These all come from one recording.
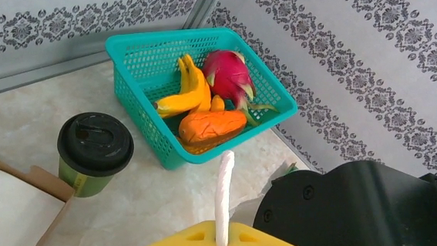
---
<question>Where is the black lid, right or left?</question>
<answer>left</answer>
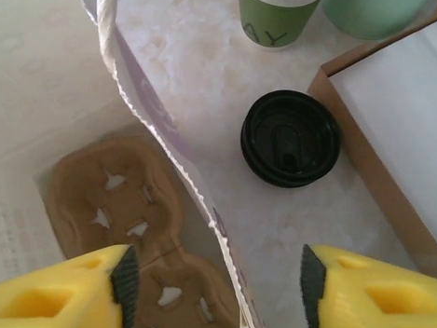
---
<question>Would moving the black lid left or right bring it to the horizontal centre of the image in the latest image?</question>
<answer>left</answer>
